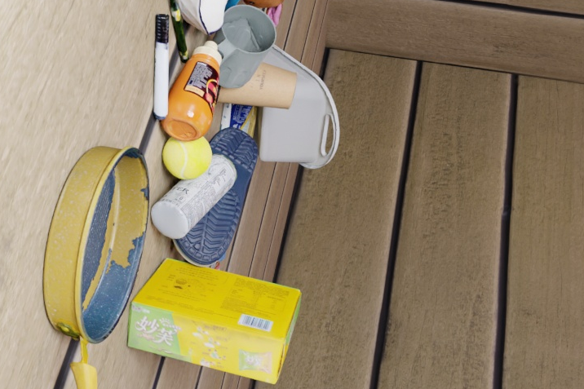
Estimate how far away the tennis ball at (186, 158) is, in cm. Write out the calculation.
Opposite edges: (161, 156), (212, 156)
Real span ≈ 6.8 cm
Span in pixels = 212 - 161 = 51 px
Focal length ≈ 750 px
Depth = focal length · real span / span in pixels = 750 · 6.8 / 51 = 100.0 cm
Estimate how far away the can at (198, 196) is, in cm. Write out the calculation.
Opposite edges: (229, 160), (158, 231)
Real span ≈ 13.9 cm
Span in pixels = √((229 - 158)² + (231 - 160)²) = 100 px
Depth = focal length · real span / span in pixels = 750 · 13.9 / 100 = 104.2 cm
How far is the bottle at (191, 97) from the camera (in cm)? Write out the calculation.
Opposite edges: (209, 40), (180, 140)
Real span ≈ 13.6 cm
Span in pixels = √((209 - 180)² + (140 - 40)²) = 104 px
Depth = focal length · real span / span in pixels = 750 · 13.6 / 104 = 98.1 cm
